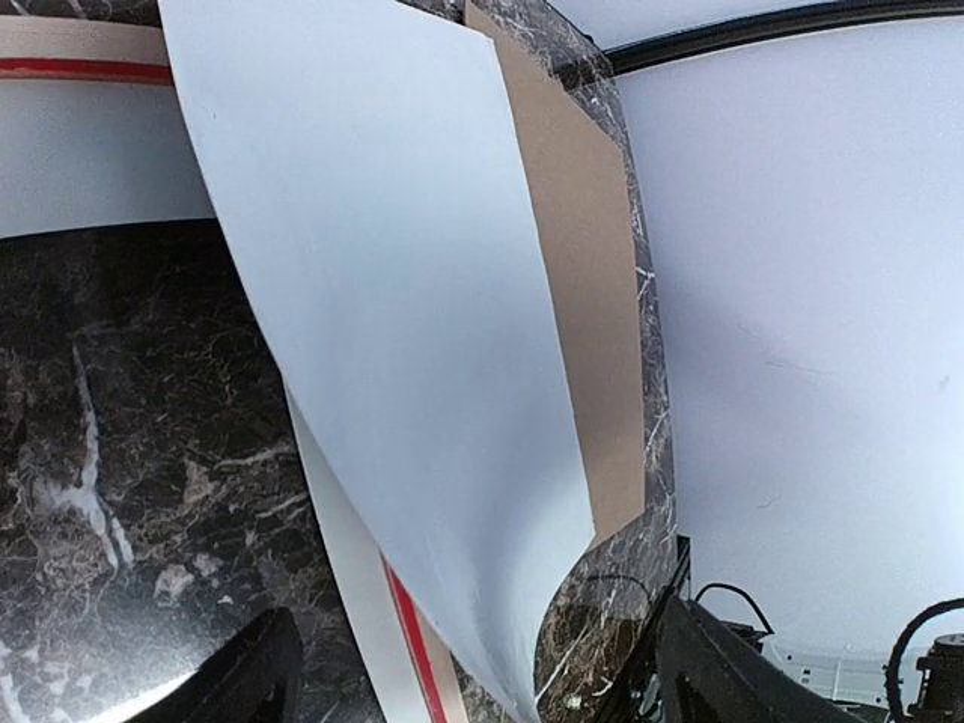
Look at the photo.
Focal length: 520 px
To center the sheet at (x=353, y=134) on the gripper's axis, what sideways and vertical motion is required, in cm? Answer in JSON. Use signs: + is right and down.
Answer: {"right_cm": -5.7, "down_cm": -9.5}
How far must the end effector move forward until its tips are level with the sheet at (x=353, y=134), in cm? Answer in JSON.
Answer: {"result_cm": 18.2}
